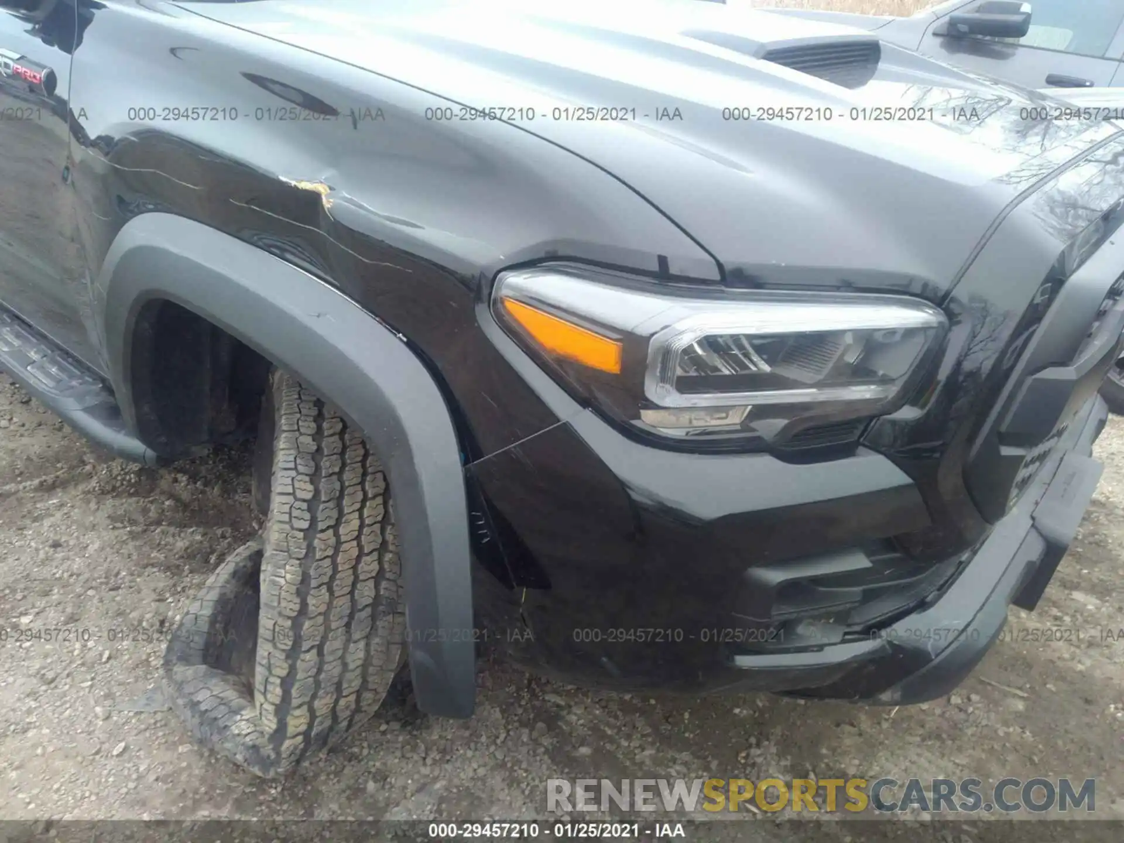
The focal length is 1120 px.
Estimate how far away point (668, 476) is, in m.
1.343
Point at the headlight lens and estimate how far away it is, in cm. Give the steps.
Pixel: (718, 350)
Edges: (499, 319), (921, 366)
Span in the image = √((921 − 499)² + (366 − 319)²) = 425 px
True span ≈ 50.3 cm
Depth = focal length × true span / span in the image = 1120 × 50.3 / 425 = 132.6 cm
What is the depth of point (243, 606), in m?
2.070
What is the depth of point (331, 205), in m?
1.464
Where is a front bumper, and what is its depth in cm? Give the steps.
Pixel: (773, 545)
Edges: (476, 581), (1082, 509)
Span in the image = √((1082 − 476)² + (581 − 509)²) = 610 px
True span ≈ 78.0 cm
Depth = focal length × true span / span in the image = 1120 × 78.0 / 610 = 143.2 cm
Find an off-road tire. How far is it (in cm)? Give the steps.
Pixel: (295, 604)
Edges: (255, 773), (343, 421)
Span in the image = √((343 − 255)² + (773 − 421)²) = 363 px
True span ≈ 56.1 cm
Depth = focal length × true span / span in the image = 1120 × 56.1 / 363 = 173.1 cm
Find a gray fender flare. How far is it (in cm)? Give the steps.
Pixel: (350, 386)
Edges: (164, 213), (475, 699)
Span in the image = √((475 − 164)² + (699 − 213)²) = 577 px
True span ≈ 76.5 cm
Depth = focal length × true span / span in the image = 1120 × 76.5 / 577 = 148.5 cm
